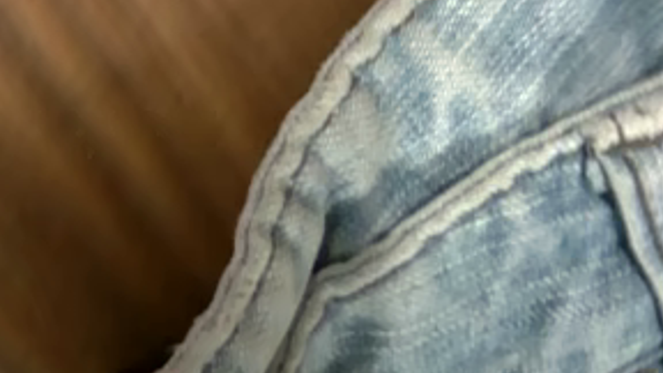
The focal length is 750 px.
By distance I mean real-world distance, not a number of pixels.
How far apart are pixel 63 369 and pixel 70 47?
0.04m

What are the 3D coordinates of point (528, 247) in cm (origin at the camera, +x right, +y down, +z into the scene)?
(2.5, 0.8, 10.3)

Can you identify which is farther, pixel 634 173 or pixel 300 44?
pixel 634 173

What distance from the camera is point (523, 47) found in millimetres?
93

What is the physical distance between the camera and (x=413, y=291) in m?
0.10

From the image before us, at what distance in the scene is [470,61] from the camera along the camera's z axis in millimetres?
90

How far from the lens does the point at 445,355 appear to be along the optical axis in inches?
4.09

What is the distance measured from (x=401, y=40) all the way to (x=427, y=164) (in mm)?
16

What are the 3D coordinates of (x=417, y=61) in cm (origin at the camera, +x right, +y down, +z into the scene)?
(0.9, -1.4, 8.7)

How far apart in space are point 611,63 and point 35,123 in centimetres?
6.9

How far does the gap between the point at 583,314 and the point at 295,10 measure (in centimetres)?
6.1

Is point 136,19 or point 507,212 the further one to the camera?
point 507,212

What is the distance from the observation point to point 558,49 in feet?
0.31

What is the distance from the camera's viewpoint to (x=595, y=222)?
0.11m

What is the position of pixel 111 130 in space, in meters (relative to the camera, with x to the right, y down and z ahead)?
(-0.024, -0.006, 0.079)

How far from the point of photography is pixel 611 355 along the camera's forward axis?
0.388 ft

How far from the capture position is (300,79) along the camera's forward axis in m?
0.09

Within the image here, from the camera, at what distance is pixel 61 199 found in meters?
0.08
